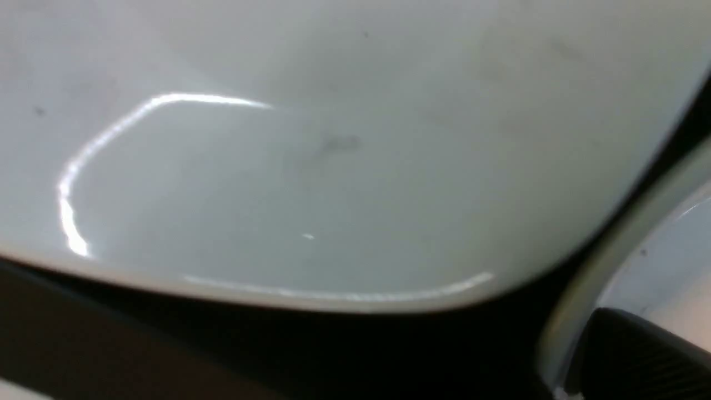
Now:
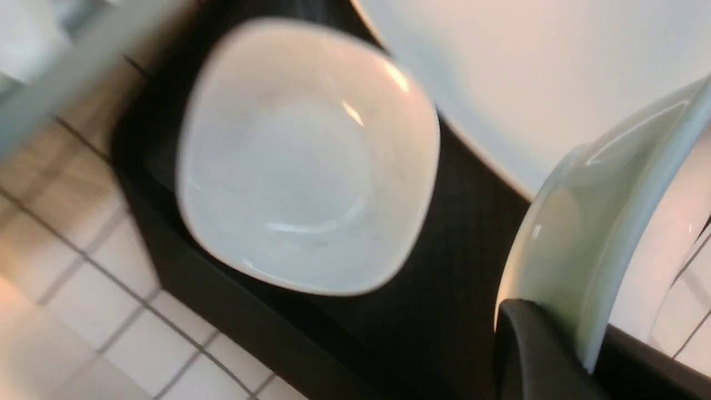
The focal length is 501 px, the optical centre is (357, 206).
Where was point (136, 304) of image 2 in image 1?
out of view
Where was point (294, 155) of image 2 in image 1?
out of view
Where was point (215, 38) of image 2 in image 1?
out of view
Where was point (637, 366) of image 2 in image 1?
on the gripper
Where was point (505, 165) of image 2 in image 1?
out of view
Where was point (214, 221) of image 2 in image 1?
out of view
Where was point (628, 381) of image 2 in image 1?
on the gripper
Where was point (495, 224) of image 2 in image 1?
out of view
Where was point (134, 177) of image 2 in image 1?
out of view
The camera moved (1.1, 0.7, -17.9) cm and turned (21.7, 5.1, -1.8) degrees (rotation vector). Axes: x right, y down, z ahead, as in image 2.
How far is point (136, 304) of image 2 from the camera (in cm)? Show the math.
In image 1: out of view, so can't triangulate
Estimated depth: about 26.3 cm
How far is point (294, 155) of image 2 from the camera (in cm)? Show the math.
In image 1: out of view, so can't triangulate
Estimated depth: about 26.3 cm
